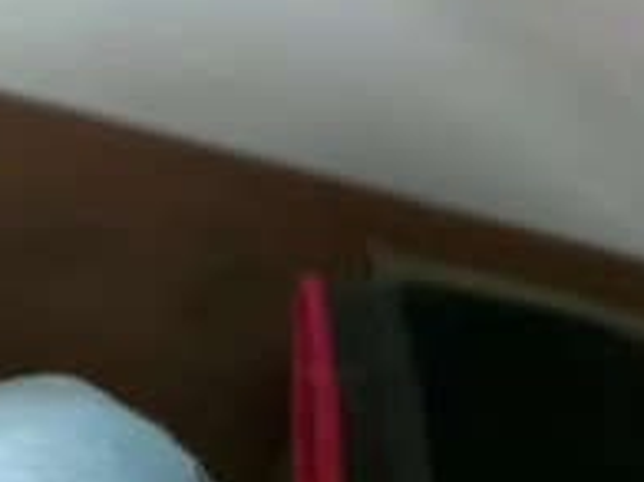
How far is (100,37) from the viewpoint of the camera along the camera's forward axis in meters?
0.536

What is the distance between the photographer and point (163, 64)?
54.7 cm

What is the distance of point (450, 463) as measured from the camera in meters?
0.449

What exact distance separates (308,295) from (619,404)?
14.3 cm

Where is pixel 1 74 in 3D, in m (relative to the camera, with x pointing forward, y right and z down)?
(0.577, -0.179, -0.093)

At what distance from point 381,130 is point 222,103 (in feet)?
0.277

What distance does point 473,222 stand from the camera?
2.031ft

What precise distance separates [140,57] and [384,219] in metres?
0.165

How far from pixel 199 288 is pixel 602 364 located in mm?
201

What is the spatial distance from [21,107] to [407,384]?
0.927 ft

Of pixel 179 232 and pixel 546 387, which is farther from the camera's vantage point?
pixel 179 232

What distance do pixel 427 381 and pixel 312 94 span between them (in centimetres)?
16.6

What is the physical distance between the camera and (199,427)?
1.749 ft

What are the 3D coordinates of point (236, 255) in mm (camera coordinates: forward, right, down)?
(580, -48, 8)

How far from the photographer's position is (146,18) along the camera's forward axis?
51.7cm

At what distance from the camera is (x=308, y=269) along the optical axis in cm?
58.5

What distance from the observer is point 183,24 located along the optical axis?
51.5 centimetres

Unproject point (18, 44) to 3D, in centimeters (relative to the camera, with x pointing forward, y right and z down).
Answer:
(55.0, -16.2, -10.4)

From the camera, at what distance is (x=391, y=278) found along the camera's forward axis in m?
0.554
